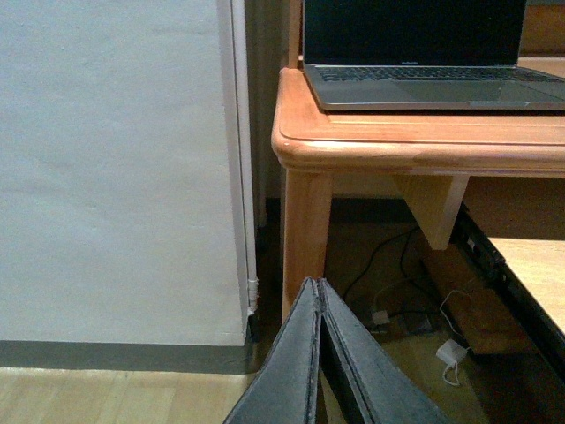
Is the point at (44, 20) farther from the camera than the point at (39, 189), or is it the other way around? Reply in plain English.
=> The point at (39, 189), by depth.
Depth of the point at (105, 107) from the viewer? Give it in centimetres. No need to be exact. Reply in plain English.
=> Somewhere near 55 cm.
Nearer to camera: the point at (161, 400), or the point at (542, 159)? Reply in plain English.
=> the point at (542, 159)
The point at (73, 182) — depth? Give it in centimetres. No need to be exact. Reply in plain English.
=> The depth is 62 cm.
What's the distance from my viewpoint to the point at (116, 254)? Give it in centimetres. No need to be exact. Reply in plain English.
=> Close to 71 cm.
